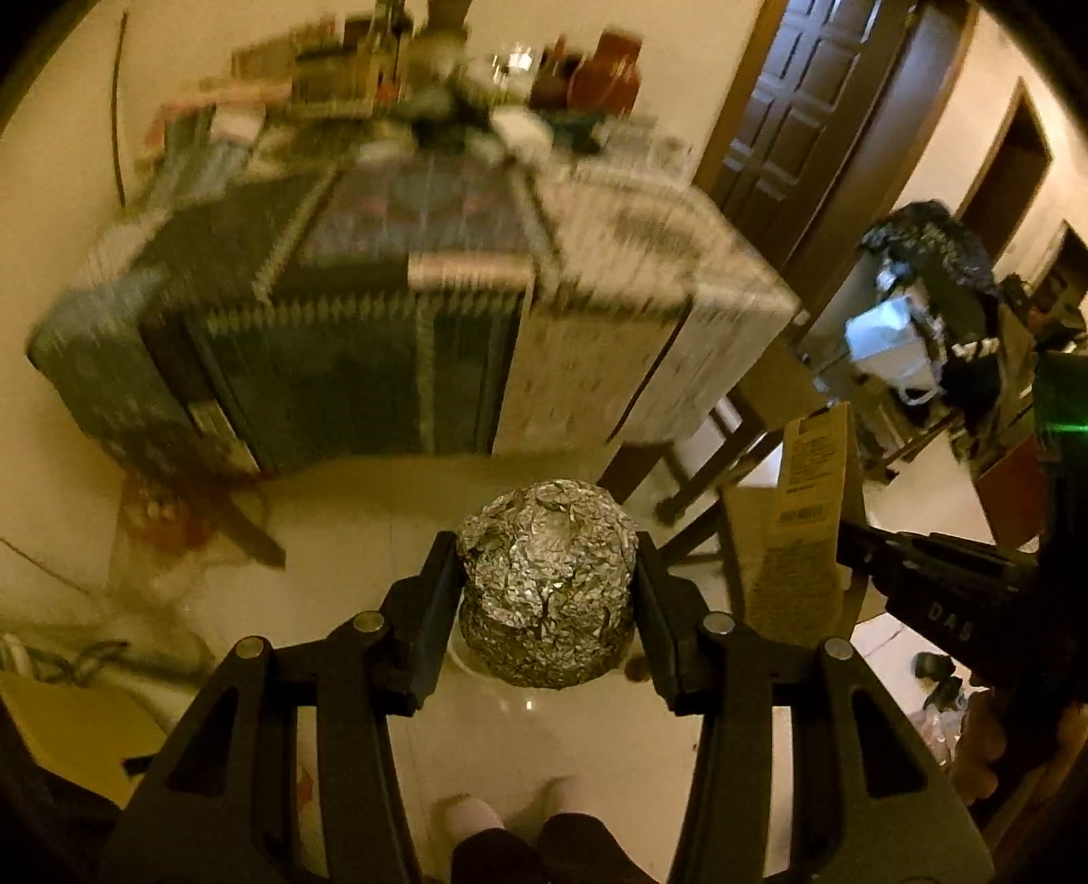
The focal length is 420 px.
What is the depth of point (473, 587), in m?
0.103
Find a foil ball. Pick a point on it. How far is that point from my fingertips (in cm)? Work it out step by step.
Where the fingertips would meet: pixel (542, 546), depth ≈ 13.1 cm
Foil ball: pixel (545, 615), depth ≈ 9.6 cm
Ahead = object depth - fingertip depth = 9.6 - 13.1 = -3.5 cm
Right of the fingertips ≈ 0.1 cm
Down from the fingertips ≈ 0.9 cm
Distance = √(ahead² + right² + down²) = √((-3.5)² + 0.1² + 0.9²) = 3.6 cm
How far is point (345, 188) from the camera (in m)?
0.322
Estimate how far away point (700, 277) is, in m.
0.324
